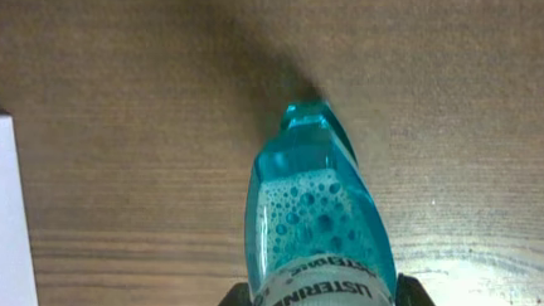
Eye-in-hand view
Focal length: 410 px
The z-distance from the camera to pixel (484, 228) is 234 mm.
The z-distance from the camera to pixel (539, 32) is 212 mm.
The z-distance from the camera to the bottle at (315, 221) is 95 mm.
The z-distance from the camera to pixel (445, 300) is 244 mm.
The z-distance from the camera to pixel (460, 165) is 228 mm.
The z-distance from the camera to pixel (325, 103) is 225 mm.
